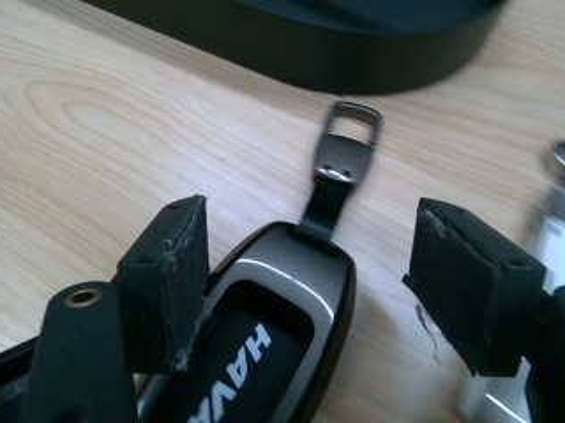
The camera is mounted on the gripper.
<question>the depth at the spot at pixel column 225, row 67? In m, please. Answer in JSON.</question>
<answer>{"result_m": 0.167}</answer>
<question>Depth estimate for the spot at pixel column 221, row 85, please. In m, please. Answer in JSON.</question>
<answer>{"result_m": 0.162}</answer>
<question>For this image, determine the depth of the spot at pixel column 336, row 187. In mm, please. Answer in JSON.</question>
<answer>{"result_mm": 135}</answer>
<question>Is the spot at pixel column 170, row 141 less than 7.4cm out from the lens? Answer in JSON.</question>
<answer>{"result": false}</answer>
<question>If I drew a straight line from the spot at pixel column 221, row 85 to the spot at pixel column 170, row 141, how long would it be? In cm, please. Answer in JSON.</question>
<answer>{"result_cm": 3.6}</answer>
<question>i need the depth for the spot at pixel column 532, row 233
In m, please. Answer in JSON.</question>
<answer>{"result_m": 0.130}</answer>
